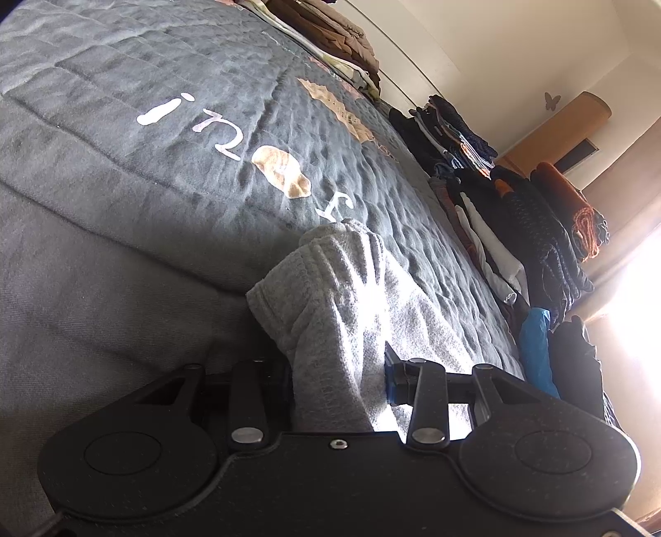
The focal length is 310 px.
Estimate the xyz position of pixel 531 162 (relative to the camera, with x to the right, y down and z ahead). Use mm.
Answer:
(1239, -703, 1606)

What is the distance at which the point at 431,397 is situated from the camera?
7.8 cm

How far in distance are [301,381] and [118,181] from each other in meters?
0.119

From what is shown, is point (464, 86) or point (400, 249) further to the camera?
point (464, 86)

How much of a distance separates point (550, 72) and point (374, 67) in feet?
4.543

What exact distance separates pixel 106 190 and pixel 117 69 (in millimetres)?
129

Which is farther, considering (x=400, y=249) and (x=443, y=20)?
(x=443, y=20)

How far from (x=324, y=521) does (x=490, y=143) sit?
221.1cm

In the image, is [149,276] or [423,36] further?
[423,36]

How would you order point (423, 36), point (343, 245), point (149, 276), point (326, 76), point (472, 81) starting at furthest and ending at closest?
1. point (472, 81)
2. point (423, 36)
3. point (326, 76)
4. point (343, 245)
5. point (149, 276)

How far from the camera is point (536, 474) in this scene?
4.3 centimetres

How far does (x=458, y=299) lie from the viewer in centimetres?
35.3

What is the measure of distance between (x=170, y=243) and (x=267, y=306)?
5.2 centimetres

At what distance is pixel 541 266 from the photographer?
49.6cm

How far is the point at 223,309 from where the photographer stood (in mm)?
122

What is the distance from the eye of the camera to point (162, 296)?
102 millimetres

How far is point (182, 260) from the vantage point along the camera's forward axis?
119mm

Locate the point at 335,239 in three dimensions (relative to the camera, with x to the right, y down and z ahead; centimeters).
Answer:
(-0.1, -1.4, 13.0)

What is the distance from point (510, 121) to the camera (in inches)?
65.54

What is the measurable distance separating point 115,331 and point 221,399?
4.2cm

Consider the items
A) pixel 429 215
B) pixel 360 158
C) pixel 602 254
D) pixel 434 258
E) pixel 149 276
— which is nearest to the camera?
pixel 149 276

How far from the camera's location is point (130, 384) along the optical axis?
76mm

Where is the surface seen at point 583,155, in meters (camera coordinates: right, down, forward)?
(1.560, -0.742, 1.390)
